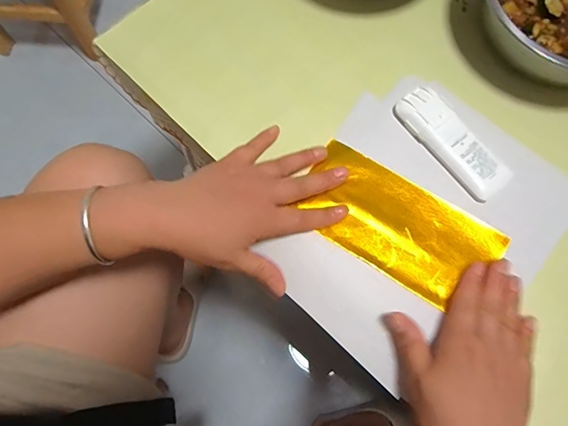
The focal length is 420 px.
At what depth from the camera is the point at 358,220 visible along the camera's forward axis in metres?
0.38

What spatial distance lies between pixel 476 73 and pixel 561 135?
110 millimetres

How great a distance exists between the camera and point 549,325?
402 mm

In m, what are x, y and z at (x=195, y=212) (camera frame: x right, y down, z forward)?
(-0.071, 0.000, 0.339)

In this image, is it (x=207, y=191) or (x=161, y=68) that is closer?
(x=207, y=191)

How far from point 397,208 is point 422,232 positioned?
0.03 metres

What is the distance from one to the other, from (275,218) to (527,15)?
35.4 cm

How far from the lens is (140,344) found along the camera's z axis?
464mm

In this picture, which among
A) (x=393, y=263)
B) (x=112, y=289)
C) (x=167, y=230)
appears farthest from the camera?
(x=112, y=289)

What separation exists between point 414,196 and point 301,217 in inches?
4.45

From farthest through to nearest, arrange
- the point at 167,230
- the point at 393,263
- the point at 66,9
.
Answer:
the point at 66,9 → the point at 393,263 → the point at 167,230

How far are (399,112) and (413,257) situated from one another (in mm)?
144

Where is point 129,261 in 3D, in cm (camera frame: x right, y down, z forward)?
(-15.9, 5.0, 43.1)

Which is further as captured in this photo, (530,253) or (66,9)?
(66,9)

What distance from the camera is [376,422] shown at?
64.8 centimetres

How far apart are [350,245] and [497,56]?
274 mm

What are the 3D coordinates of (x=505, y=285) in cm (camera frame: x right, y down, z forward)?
(19.1, 6.3, 36.2)

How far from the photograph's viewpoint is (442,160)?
0.40 meters

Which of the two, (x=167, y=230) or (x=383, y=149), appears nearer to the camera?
(x=167, y=230)

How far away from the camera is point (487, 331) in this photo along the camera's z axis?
0.34 metres

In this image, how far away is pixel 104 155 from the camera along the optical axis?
43.8cm

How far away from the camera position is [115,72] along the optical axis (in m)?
0.46

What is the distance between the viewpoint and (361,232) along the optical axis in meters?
0.38
